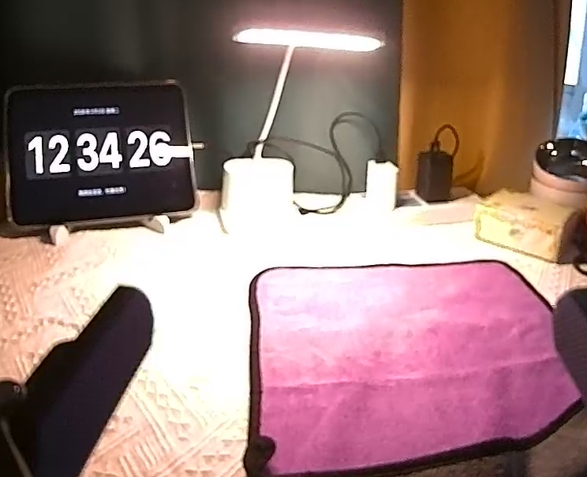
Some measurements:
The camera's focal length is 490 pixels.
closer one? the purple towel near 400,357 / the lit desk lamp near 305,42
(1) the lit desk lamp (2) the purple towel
2
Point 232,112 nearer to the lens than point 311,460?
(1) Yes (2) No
2
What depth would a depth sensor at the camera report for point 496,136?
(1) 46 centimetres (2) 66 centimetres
2
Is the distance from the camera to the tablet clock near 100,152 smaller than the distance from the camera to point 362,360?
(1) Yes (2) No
2
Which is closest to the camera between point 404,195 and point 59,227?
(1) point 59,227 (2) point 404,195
1
